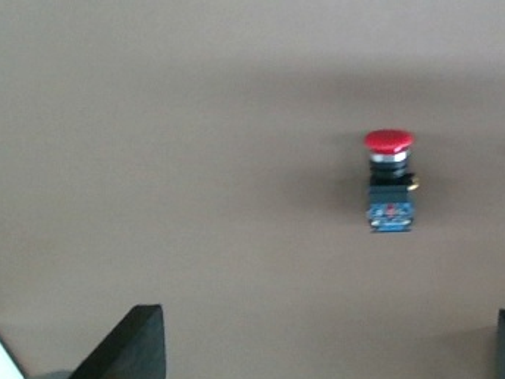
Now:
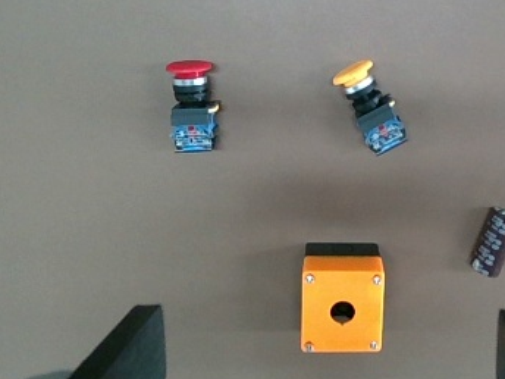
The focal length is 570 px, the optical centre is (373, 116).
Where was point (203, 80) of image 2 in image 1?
[403, 155]
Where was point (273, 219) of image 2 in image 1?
[467, 299]
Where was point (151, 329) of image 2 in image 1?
on the gripper
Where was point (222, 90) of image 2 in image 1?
[418, 161]
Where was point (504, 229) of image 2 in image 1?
out of view
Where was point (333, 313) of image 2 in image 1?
out of view
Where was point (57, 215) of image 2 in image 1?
[238, 291]
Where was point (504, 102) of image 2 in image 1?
out of view
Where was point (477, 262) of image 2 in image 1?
out of view
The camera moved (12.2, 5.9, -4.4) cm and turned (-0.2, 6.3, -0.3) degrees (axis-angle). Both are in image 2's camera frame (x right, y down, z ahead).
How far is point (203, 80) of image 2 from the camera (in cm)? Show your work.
Match in image 1: (403, 155)
Lens distortion: small
Corrected for the turn = (403, 155) rotated by (0.2, -6.3, 0.3) degrees = (340, 153)
Shift in x = 340 - 203 = 137 px
Pixels from centre = 340 - 373 = -33 px
Depth = (focal length * move right - pixels from centre * move ahead) / shift = (570 * 12.2 - (-33) * (-4.4)) / 137 = (6954 - 145.2) / 137 = 6808.8 / 137 = 49.7 cm
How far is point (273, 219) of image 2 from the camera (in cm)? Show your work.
Match in image 1: (467, 299)
Lens distortion: small
Corrected for the turn = (467, 299) rotated by (0.2, -6.3, 0.3) degrees = (403, 295)
Shift in x = 403 - 273 = 130 px
Pixels from centre = 403 - 373 = 30 px
Depth = (focal length * move right - pixels from centre * move ahead) / shift = (570 * 12.2 - 30 * (-4.4)) / 130 = (6954 - (-132)) / 130 = 7086 / 130 = 54.5 cm
